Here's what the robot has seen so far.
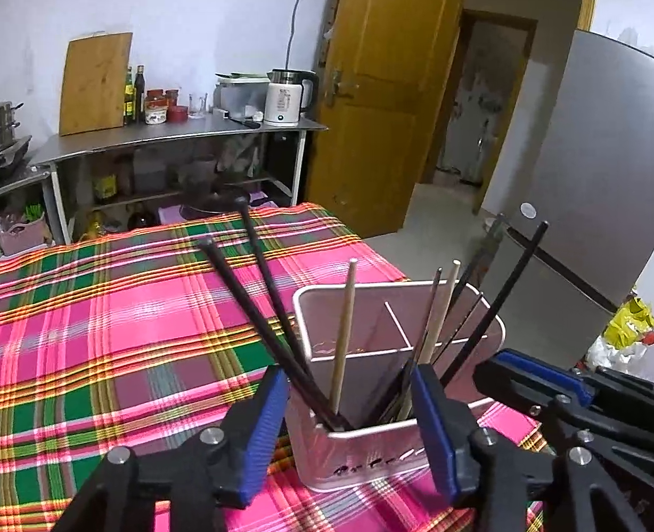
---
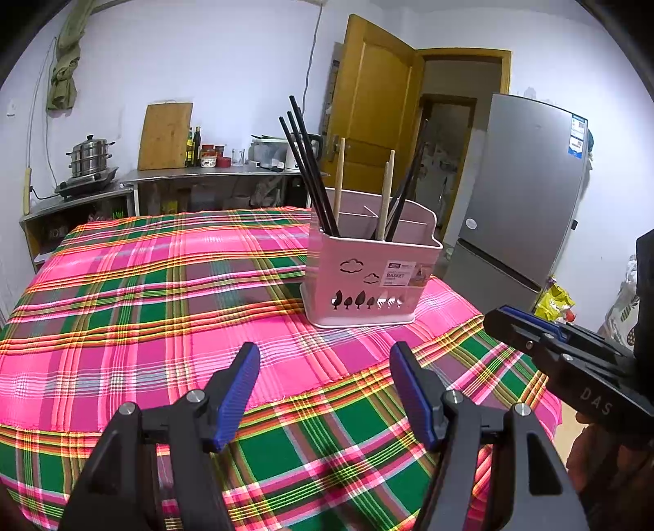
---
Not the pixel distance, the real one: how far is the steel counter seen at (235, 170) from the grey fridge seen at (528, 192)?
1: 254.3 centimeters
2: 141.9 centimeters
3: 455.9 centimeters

2: 141.9 centimeters

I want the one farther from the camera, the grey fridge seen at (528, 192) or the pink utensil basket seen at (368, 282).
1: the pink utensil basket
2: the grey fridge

2: the grey fridge

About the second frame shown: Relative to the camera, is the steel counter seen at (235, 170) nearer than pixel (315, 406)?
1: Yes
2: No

2: No

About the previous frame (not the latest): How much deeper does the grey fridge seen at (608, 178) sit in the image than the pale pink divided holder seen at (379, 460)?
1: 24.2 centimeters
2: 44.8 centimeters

2: 44.8 centimeters

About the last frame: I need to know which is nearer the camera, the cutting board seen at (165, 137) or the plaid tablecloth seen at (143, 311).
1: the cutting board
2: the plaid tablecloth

2: the plaid tablecloth

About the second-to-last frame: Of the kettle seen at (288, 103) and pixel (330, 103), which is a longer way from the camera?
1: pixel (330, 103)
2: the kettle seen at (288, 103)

1: pixel (330, 103)

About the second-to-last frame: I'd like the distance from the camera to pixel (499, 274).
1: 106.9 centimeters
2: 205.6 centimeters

1: 106.9 centimeters

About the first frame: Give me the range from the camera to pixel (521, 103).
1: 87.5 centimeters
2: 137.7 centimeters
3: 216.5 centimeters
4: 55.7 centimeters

3: 216.5 centimeters

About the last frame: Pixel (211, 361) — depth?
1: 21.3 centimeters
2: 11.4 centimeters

1: 21.3 centimeters

